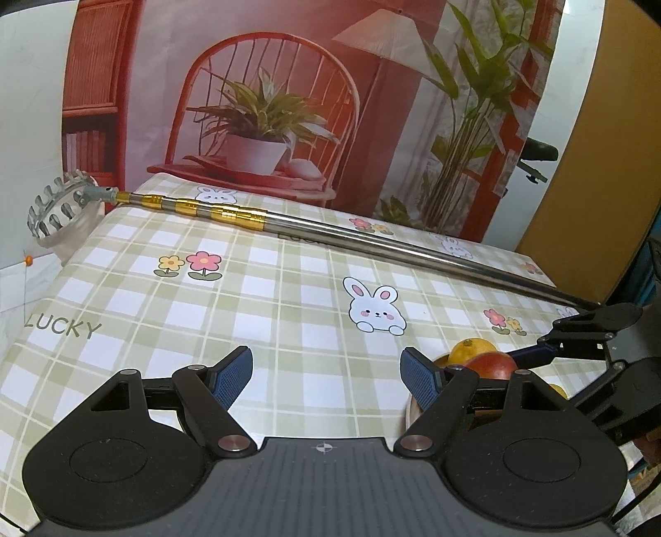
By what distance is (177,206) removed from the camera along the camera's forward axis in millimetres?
392

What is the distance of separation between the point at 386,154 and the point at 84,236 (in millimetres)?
663

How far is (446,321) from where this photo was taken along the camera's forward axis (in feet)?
1.195

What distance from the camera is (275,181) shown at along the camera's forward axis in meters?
0.694

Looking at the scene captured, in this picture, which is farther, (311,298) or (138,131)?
(138,131)

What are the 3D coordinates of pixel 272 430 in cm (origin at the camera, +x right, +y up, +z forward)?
(-3.8, -11.2, 19.9)

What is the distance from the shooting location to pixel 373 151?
0.684m

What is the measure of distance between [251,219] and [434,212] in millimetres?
575

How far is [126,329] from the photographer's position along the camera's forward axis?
0.743 ft

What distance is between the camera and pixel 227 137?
2.006 feet

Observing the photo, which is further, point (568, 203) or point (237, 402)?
point (568, 203)

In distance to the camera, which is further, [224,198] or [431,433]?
[224,198]

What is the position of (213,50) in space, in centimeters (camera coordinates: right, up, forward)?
(-23.5, 47.4, 48.1)

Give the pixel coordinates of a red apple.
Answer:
[494, 365]

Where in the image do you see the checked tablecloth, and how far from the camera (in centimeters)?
(257, 298), 30.8 centimeters

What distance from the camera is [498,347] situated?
34.8cm

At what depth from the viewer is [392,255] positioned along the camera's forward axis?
1.453 ft

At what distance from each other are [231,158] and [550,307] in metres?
0.760

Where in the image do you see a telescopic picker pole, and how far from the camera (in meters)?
(372, 243), 0.435 meters

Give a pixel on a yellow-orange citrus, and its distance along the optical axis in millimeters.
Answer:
(471, 348), 240 millimeters

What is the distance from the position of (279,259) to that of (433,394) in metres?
0.301
